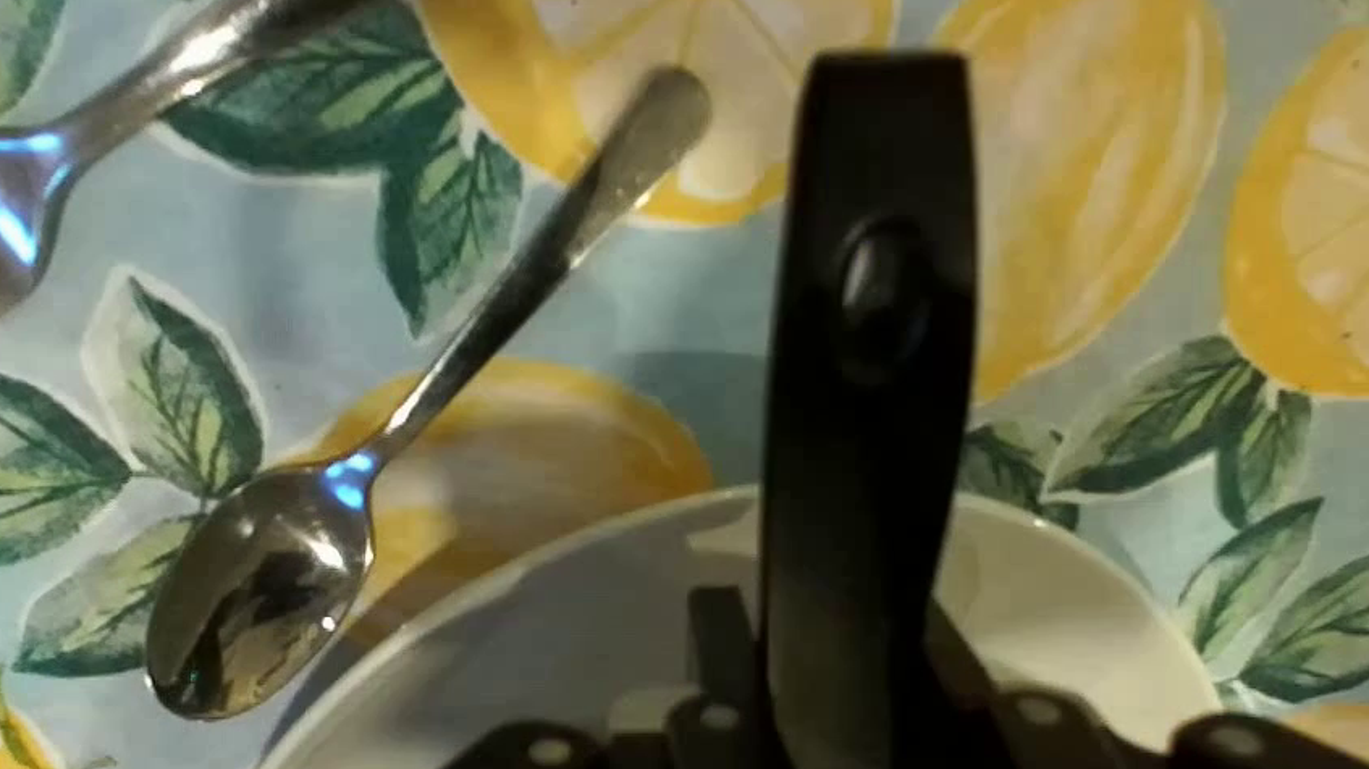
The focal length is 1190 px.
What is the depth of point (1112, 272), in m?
0.218
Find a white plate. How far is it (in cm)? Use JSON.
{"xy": [550, 638], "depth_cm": 20.9}
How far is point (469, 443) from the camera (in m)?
0.205
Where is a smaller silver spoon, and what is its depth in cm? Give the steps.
Location: (262, 582)
Edge pixels: (167, 707), (664, 68)
Size in the image = √((664 - 167)² + (707 - 68)²) = 810 px
Physical size ≈ 13.4 cm
Depth = focal length · physical size / size in the image = 1190 · 13.4 / 810 = 19.7 cm
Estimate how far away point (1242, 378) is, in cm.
23.4
